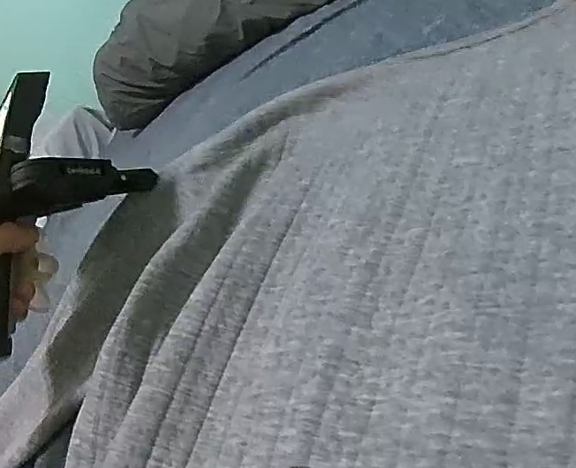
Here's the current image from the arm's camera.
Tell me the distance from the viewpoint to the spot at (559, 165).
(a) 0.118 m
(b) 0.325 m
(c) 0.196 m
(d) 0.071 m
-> c
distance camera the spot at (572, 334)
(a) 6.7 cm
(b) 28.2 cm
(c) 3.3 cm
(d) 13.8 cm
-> d
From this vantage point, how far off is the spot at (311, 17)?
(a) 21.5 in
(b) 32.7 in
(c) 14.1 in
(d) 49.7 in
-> b
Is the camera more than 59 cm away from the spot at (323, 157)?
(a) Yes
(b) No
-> b
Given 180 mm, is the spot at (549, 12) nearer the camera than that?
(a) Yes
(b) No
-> b
